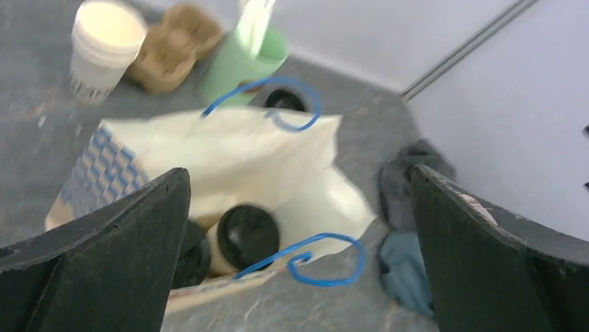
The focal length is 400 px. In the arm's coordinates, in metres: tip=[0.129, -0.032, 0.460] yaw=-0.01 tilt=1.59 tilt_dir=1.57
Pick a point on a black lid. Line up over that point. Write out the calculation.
Black lid: at (247, 229)
Where the gripper would land: below the picture
Error right in the picture ≈ 0.134 m
Error up in the picture ≈ 0.143 m
Picture right, in the arm's axes = (cos(yaw), sin(yaw)) = (cos(-0.01), sin(-0.01)) = (1.000, -0.010)
Picture up, in the arm's axes = (-sin(yaw), cos(yaw)) = (0.010, 1.000)
Move = error right × picture right + error up × picture up = 0.134 × (1.000, -0.010) + 0.143 × (0.010, 1.000) = (0.135, 0.142) m
Target = tip + move = (0.129, -0.032) + (0.135, 0.142) = (0.264, 0.110) m
Distance to move = √(0.135² + 0.142²) = 0.196 m
Lined up to begin with (within 0.02 m)? 0.196 ≥ 0.02, so no
